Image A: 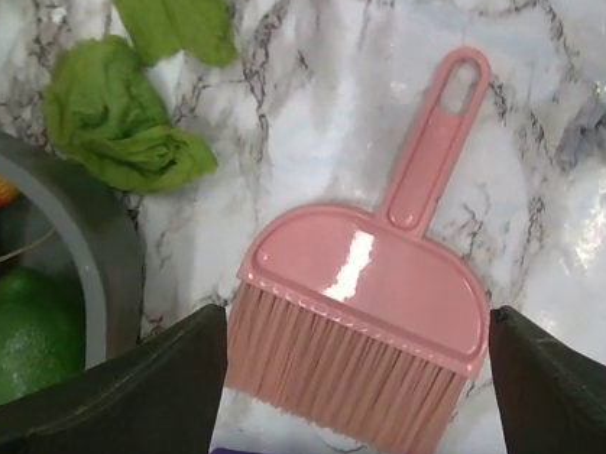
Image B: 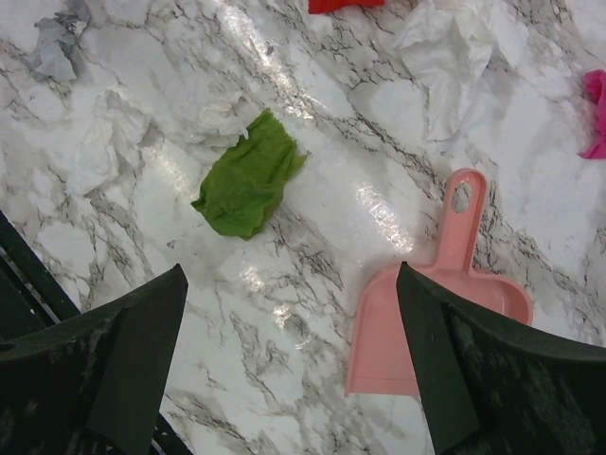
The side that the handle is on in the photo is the right.
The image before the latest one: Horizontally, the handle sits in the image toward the right.
